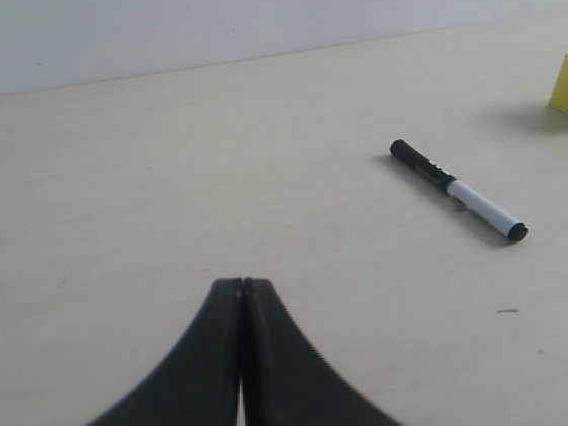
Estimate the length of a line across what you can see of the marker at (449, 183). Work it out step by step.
Physical span ~ 14.1 cm
Opposite edges: (392, 143), (523, 236)
Span in pixels = sqrt((523 - 392)**2 + (236 - 143)**2) = 161 px
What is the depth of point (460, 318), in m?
0.32
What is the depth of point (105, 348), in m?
0.32
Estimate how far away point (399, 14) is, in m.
0.72
